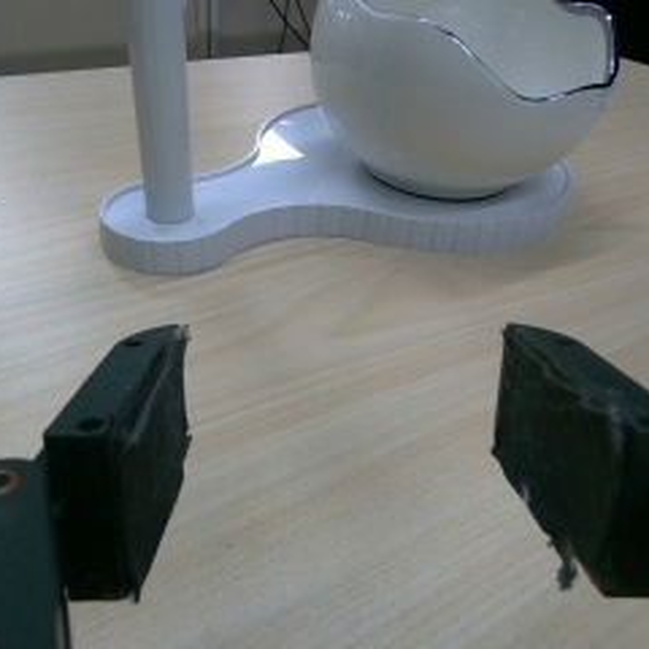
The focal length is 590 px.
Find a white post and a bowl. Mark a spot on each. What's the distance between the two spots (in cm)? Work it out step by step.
White post: pixel (155, 41), depth: about 20.2 cm
Bowl: pixel (463, 85), depth: about 21.5 cm
Offset across the image: about 11.1 cm
Depth offset = 21.5 - 20.2 = 1.3 cm
Total distance = sqrt(offset across the image^2 + depth offset^2) = sqrt(11.1^2 + 1.3^2) = 11.2 cm
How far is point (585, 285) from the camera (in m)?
0.25
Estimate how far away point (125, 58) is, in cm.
154.5
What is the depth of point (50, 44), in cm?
144.1
